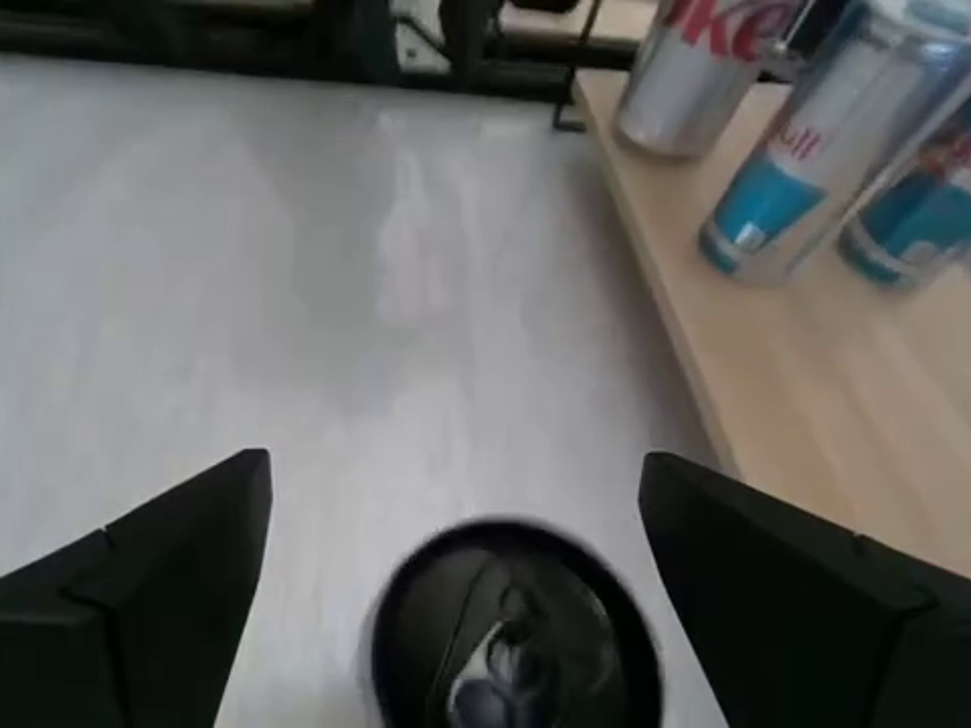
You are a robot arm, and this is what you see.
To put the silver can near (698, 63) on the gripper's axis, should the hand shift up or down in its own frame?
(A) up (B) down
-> A
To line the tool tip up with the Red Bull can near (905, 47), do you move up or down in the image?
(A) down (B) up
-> B
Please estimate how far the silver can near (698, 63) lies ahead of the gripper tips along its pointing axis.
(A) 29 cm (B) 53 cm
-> A
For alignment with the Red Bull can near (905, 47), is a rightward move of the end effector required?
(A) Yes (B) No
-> A
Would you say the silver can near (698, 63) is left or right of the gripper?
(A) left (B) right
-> B
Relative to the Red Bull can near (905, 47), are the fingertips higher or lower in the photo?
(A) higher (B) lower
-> B
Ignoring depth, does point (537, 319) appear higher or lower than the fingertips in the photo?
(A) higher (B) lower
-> A
